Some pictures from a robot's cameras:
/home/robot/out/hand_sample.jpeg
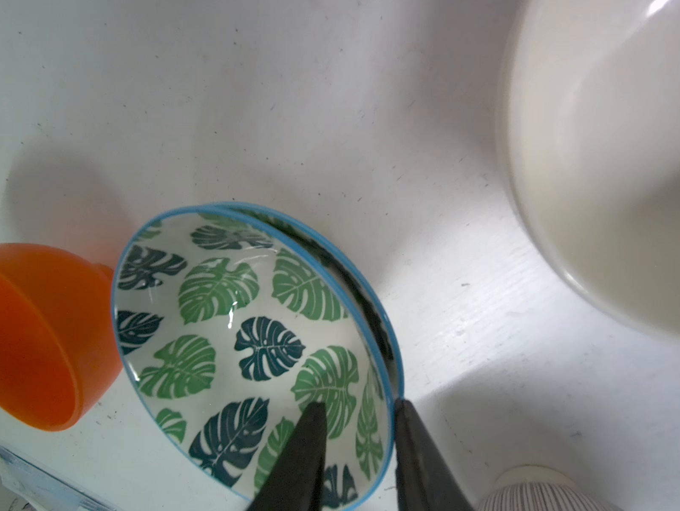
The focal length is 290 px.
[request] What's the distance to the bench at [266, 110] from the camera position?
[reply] 14.1 cm.
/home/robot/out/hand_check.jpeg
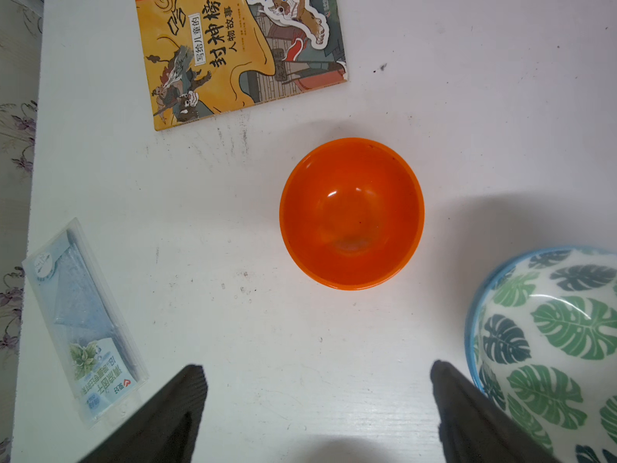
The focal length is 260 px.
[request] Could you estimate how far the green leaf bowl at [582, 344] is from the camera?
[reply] 18.3 cm.
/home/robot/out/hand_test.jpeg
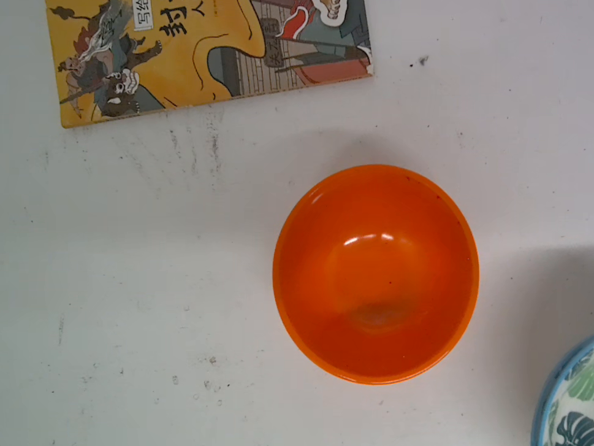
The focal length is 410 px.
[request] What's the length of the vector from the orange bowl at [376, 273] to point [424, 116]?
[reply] 11.2 cm.
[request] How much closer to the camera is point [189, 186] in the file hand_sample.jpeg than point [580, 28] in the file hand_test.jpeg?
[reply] 10.5 cm.
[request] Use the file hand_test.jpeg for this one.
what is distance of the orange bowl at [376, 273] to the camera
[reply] 26.2 cm.
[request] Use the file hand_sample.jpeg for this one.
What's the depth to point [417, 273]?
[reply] 13.6 cm.
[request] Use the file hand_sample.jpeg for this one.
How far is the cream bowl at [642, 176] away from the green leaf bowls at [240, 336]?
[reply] 18.6 cm.
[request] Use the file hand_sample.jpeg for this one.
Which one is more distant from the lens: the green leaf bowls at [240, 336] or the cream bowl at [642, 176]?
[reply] The green leaf bowls.
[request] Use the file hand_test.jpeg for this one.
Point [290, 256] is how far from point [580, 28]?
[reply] 25.7 cm.
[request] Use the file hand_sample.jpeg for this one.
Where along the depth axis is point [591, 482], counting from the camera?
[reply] 14.7 cm.
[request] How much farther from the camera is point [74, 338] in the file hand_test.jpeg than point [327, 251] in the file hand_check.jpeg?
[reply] 7.2 cm.
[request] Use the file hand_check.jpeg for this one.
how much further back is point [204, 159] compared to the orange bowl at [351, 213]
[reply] 5.3 cm.
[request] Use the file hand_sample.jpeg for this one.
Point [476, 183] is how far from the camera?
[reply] 11.4 cm.
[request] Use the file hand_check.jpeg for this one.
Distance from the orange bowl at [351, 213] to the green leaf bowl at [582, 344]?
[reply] 19.6 cm.
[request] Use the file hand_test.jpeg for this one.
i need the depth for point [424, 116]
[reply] 28.8 cm.
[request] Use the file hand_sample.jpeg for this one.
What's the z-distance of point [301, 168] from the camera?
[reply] 14.2 cm.
